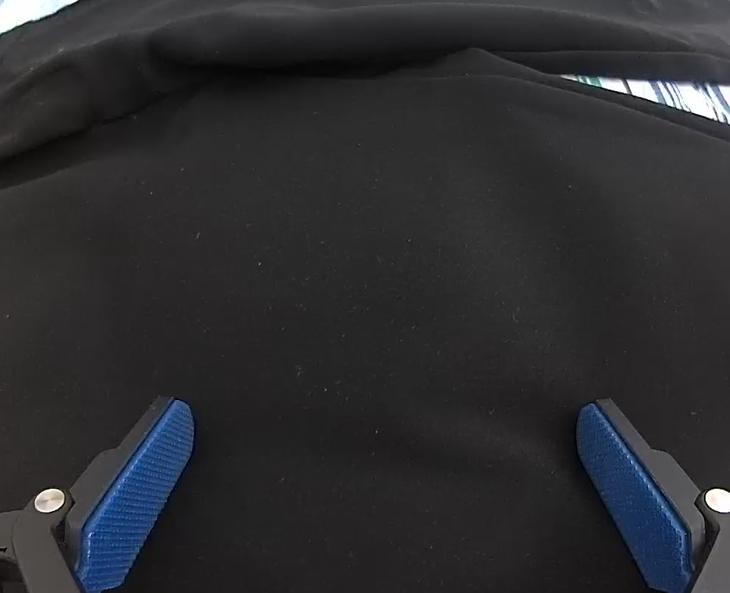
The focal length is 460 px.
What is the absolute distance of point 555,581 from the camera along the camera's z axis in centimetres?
7.9

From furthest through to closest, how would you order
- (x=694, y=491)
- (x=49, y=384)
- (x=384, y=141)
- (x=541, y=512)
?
(x=384, y=141) > (x=49, y=384) > (x=541, y=512) > (x=694, y=491)

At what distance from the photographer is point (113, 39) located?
0.154 meters

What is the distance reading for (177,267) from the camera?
0.402ft

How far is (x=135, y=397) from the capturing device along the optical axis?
0.347 ft

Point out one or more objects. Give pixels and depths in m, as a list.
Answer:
- pants [390,265]: 0.116 m

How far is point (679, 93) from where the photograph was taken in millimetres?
155

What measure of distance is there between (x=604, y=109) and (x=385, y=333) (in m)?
0.115

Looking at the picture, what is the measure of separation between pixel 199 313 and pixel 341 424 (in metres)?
0.048

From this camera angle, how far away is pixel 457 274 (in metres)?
0.113

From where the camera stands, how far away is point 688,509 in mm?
57

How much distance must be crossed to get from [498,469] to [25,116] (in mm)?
244

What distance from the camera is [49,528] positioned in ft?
0.184

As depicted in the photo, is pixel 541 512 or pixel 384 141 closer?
pixel 541 512

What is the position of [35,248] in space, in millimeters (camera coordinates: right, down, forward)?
(-121, -16, 134)

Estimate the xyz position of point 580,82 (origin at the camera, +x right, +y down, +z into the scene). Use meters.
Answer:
(0.089, -0.088, 0.158)

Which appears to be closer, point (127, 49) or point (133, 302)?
point (133, 302)

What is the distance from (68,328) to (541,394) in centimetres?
13.2
